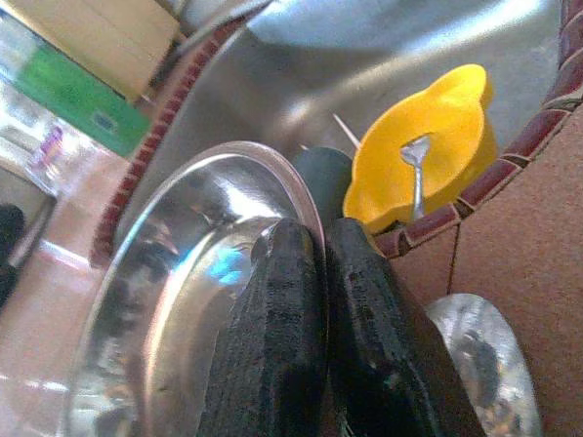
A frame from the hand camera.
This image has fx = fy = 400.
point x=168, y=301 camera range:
20.2 cm
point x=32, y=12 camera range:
43.0 cm
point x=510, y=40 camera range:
33.0 cm
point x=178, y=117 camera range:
46.0 cm
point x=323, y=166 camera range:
35.1 cm
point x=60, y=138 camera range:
62.3 cm
